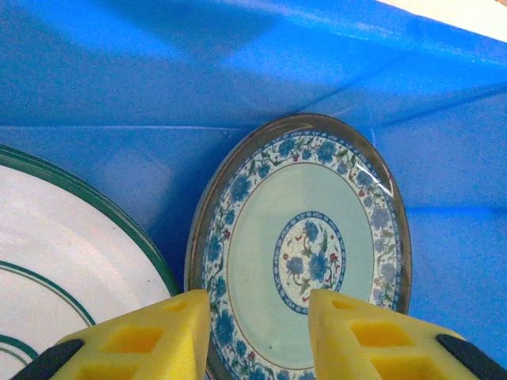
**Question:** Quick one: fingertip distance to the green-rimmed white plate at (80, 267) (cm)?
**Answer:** 6.3

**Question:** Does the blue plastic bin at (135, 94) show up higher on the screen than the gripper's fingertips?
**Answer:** yes

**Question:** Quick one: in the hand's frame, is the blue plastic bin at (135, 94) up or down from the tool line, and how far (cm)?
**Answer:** 5.6 up

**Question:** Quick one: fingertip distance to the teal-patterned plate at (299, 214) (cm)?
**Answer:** 7.6

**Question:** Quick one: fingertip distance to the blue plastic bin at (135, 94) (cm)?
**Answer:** 7.8

